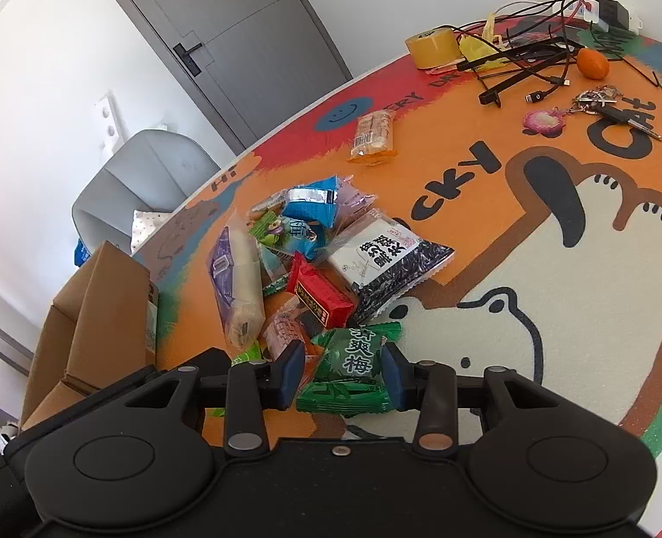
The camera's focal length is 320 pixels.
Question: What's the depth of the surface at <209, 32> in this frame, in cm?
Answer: Roughly 135.8 cm.

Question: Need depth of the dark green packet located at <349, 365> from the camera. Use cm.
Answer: Roughly 15.7 cm.

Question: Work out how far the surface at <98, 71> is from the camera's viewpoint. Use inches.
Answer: Roughly 47.7 in.

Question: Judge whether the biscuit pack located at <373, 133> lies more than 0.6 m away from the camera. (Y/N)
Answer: N.

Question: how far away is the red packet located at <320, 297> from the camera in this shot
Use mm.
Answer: Roughly 204 mm.

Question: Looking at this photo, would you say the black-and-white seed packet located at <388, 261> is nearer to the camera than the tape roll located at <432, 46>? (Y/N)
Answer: Y.

